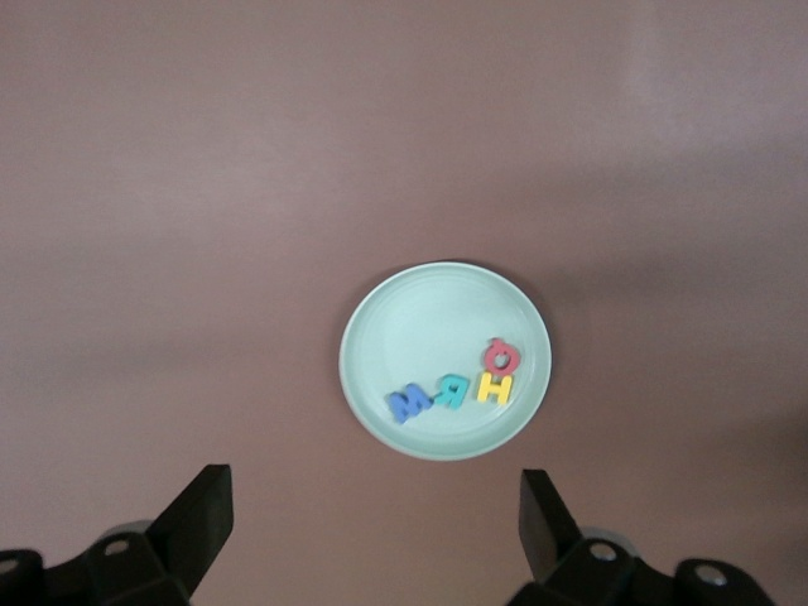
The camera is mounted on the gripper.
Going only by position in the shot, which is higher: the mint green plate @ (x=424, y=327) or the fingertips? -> The mint green plate @ (x=424, y=327).
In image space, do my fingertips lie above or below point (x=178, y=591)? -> Above.
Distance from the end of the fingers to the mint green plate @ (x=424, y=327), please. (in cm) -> 32.4 cm.
